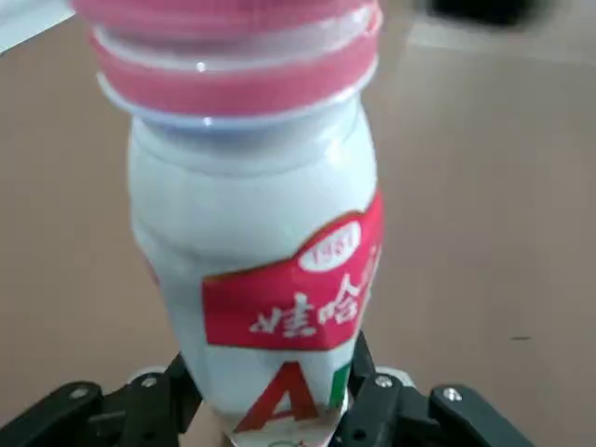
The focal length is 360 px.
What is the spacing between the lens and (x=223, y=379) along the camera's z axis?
0.289 ft

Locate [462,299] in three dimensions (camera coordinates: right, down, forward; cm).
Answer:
(10.1, 4.4, 22.4)

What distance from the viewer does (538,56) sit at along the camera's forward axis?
424 millimetres

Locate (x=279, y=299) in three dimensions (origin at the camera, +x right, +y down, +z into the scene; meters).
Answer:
(-0.004, 0.013, 0.064)

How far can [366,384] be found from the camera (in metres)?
0.106

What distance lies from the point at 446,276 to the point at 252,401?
0.177m

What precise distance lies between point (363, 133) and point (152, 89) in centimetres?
3.4

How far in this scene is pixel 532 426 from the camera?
0.178 metres

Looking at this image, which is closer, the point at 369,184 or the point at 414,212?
the point at 369,184

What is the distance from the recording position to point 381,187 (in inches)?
11.40

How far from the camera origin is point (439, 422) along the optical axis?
95 millimetres

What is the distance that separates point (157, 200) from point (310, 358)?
4.7 centimetres

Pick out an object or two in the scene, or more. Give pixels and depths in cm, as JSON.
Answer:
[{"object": "bottle", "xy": [252, 186], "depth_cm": 5.4}]

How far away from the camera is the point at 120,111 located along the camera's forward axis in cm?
37.5

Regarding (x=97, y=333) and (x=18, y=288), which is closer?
(x=97, y=333)

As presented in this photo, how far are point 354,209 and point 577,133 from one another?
37.1 cm

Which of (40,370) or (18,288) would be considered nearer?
(40,370)

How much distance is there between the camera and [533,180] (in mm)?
290
